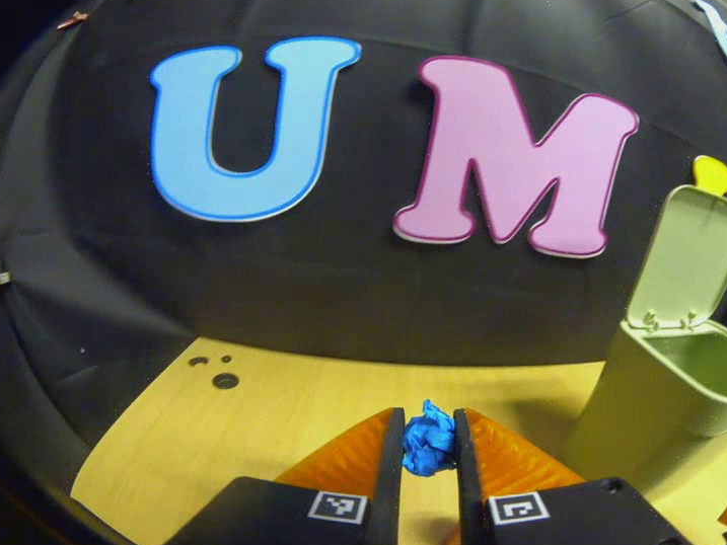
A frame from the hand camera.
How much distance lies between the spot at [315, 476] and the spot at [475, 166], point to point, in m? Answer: Approximately 0.440 m.
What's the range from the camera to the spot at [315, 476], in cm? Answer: It's roughly 7.8 cm from the lens.
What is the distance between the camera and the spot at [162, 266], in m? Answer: 0.532 m from the camera.
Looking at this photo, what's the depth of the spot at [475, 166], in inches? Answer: About 16.1 in from the camera.
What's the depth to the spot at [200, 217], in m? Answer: Looks like 0.471 m.
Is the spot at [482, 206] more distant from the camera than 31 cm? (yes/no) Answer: Yes
